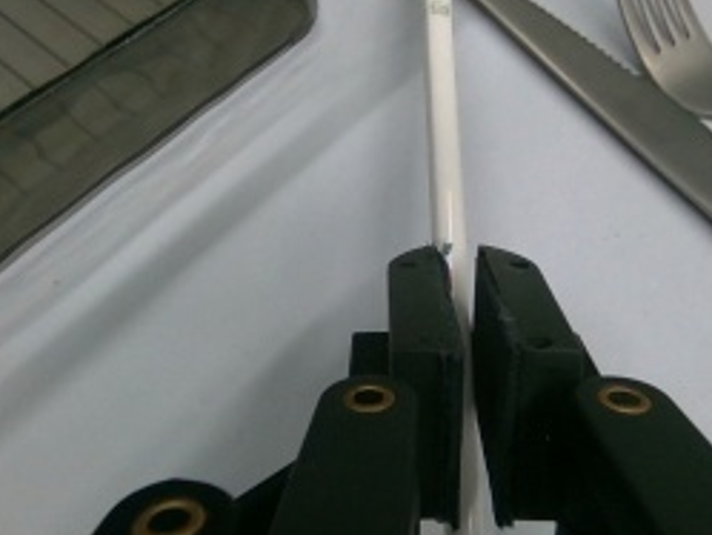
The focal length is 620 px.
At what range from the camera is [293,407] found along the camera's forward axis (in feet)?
0.416

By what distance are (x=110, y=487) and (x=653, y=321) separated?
11.7cm

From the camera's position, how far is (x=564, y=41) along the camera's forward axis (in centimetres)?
16.6

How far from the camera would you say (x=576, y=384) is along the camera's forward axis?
74 millimetres

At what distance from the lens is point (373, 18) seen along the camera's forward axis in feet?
0.578

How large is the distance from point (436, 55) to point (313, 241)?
5.0 centimetres

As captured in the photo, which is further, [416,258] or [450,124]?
[450,124]

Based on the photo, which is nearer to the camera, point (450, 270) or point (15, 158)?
point (450, 270)

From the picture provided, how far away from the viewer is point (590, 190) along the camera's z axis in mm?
148

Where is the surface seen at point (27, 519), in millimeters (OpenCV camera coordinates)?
(-60, 47, 119)

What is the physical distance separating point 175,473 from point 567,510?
78mm

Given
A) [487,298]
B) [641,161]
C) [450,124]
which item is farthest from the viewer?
[641,161]

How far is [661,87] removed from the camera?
160 millimetres

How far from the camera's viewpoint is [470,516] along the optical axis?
0.083 meters

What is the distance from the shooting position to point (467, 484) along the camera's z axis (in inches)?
3.33

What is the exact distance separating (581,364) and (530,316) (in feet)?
0.034

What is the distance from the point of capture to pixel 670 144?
15.0 centimetres

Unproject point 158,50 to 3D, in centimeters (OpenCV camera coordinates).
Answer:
(-4.2, -4.7, 13.6)

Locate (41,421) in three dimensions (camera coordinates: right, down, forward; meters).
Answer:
(-0.062, 0.031, 0.127)

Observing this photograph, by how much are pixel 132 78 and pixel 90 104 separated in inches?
0.42

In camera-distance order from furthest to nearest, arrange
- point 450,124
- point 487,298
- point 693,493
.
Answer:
point 450,124 > point 487,298 > point 693,493

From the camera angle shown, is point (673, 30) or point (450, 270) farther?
point (673, 30)
